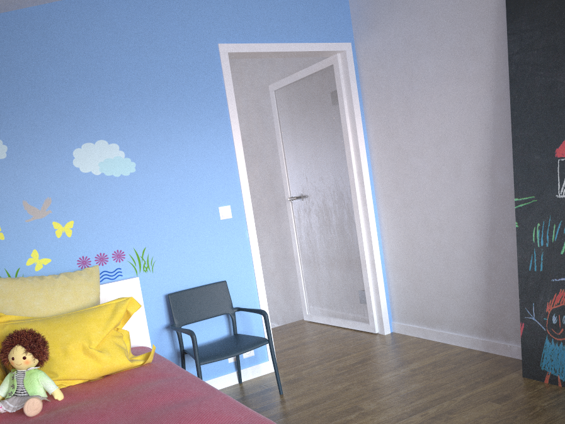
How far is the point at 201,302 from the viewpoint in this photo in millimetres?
3345

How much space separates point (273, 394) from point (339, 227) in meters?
1.56

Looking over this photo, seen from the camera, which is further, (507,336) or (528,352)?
(507,336)

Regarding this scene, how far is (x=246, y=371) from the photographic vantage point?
3.53 m

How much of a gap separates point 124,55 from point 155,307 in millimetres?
1470

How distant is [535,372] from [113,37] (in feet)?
9.62

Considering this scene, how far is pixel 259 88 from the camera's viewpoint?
537 centimetres

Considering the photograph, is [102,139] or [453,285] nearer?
[102,139]

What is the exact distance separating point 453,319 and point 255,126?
2.84 m

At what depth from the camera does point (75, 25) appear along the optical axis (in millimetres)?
3136

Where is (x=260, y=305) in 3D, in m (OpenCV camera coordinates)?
(-0.14, 0.61, 3.60)

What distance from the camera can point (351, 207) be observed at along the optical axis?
4191mm

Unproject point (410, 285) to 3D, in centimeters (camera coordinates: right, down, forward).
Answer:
(91, 52, 391)

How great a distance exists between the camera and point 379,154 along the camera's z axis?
4.01m

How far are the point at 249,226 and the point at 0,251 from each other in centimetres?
144

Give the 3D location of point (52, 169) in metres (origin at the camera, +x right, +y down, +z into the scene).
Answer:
(-1.25, -0.23, 3.03)

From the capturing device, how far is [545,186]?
109 inches

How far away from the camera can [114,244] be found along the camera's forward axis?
3173 mm

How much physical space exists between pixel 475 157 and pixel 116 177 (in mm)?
2077

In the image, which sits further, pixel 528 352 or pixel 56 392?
pixel 528 352

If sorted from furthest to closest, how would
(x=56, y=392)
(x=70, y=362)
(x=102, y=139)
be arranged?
(x=102, y=139)
(x=70, y=362)
(x=56, y=392)

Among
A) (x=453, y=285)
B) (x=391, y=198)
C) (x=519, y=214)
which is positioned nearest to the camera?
(x=519, y=214)

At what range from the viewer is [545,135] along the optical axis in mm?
2771
